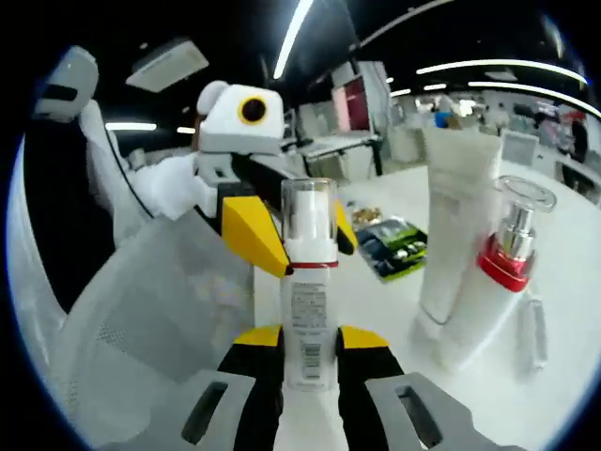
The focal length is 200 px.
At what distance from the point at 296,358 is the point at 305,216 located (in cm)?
7.2

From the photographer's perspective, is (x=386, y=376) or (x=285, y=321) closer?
(x=386, y=376)

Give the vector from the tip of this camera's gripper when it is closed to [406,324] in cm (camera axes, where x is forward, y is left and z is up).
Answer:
(5.8, -9.1, -4.3)

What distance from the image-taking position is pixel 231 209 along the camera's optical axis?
93mm

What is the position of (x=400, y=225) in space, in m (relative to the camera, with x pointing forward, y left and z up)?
(0.352, -0.166, 0.018)

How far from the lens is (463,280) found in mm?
105

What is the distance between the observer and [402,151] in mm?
3246

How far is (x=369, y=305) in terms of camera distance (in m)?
0.223

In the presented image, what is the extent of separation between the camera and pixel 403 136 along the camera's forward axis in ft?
10.084

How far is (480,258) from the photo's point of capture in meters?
0.083

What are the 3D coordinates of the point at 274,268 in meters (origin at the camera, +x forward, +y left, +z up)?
(0.084, 0.016, -0.014)

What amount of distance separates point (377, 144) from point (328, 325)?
2.735 ft

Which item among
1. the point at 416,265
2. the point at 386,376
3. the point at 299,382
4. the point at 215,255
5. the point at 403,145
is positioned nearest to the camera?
the point at 386,376

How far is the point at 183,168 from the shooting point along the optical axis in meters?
0.196

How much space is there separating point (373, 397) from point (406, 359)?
0.144 meters

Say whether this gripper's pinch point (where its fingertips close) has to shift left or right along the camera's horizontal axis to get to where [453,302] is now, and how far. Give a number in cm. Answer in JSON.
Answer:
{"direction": "right", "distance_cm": 9.6}

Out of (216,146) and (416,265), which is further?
(416,265)

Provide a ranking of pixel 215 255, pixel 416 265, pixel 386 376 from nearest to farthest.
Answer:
pixel 386 376 < pixel 416 265 < pixel 215 255

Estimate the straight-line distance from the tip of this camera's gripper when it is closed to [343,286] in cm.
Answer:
13.9

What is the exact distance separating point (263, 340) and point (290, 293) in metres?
0.027

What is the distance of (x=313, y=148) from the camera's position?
700mm

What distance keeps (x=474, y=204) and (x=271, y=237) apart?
0.114 metres

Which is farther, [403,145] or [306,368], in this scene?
[403,145]

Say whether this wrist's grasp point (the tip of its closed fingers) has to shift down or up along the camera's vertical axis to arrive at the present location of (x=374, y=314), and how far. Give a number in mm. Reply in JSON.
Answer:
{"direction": "down", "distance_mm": 37}

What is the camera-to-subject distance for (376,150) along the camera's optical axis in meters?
0.795

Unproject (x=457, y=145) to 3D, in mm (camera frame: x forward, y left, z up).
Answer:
(85, -85, 53)

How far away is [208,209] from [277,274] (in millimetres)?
64
